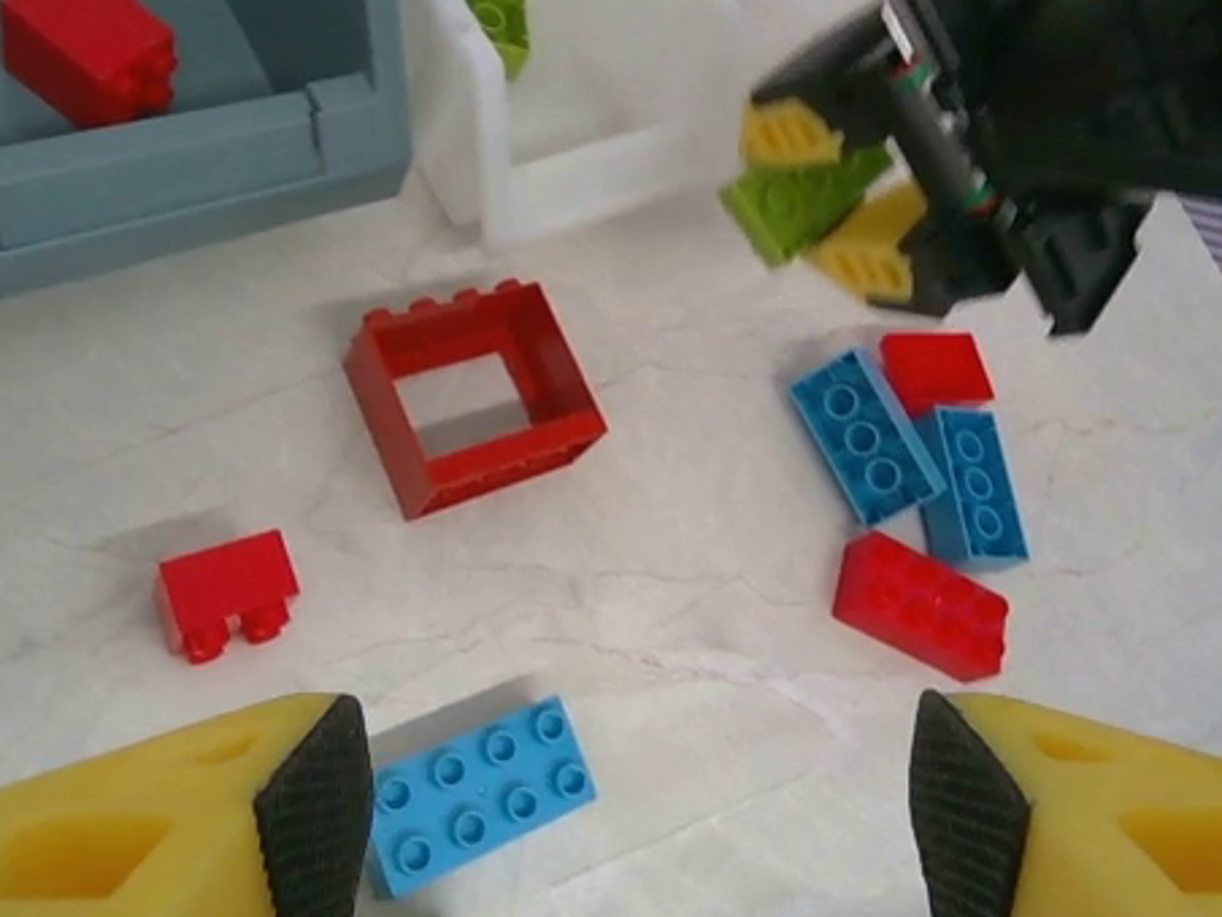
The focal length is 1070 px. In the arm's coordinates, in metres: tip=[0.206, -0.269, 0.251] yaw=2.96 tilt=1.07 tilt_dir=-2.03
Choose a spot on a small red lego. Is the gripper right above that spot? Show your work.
Small red lego: pixel (231, 593)
Going straight down, the gripper lands at: (226, 910)
Error right in the picture ≈ -0.017 m
Error up in the picture ≈ 0.070 m
Picture right, in the arm's axes = (cos(yaw), sin(yaw)) = (cos(2.96), sin(2.96)) = (-0.984, 0.181)
Picture up, in the arm's axes = (-sin(yaw), cos(yaw)) = (-0.181, -0.984)
Move = error right × picture right + error up × picture up = -0.017 × (-0.984, 0.181) + 0.070 × (-0.181, -0.984) = (0.004, -0.072) m
Target = tip + move = (0.206, -0.269) + (0.004, -0.072) = (0.210, -0.341) m
Length of the move = √(0.004² + (-0.072)²) = 0.072 m
Lined up (within 0.02 m)? 0.072 ≥ 0.02, so no
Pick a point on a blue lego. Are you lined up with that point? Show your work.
Blue lego: pixel (479, 793)
Going straight down, the gripper lands at: (226, 910)
Error right in the picture ≈ 0.058 m
Error up in the picture ≈ 0.029 m
Picture right, in the arm's axes = (cos(yaw), sin(yaw)) = (cos(2.96), sin(2.96)) = (-0.984, 0.181)
Picture up, in the arm's axes = (-sin(yaw), cos(yaw)) = (-0.181, -0.984)
Move = error right × picture right + error up × picture up = 0.058 × (-0.984, 0.181) + 0.029 × (-0.181, -0.984) = (-0.062, -0.018) m
Target = tip + move = (0.206, -0.269) + (-0.062, -0.018) = (0.144, -0.287) m
Length of the move = √((-0.062)² + (-0.018)²) = 0.065 m
Lined up (within 0.02 m)? 0.065 ≥ 0.02, so no
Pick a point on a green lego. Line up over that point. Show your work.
Green lego: pixel (790, 201)
Going straight down, the gripper lands at: (226, 910)
Error right in the picture ≈ 0.118 m
Error up in the picture ≈ 0.197 m
Picture right, in the arm's axes = (cos(yaw), sin(yaw)) = (cos(2.96), sin(2.96)) = (-0.984, 0.181)
Picture up, in the arm's axes = (-sin(yaw), cos(yaw)) = (-0.181, -0.984)
Move = error right × picture right + error up × picture up = 0.118 × (-0.984, 0.181) + 0.197 × (-0.181, -0.984) = (-0.152, -0.172) m
Target = tip + move = (0.206, -0.269) + (-0.152, -0.172) = (0.054, -0.441) m
Length of the move = √((-0.152)² + (-0.172)²) = 0.230 m
Already lined up (within 0.02 m)? 0.230 ≥ 0.02, so no
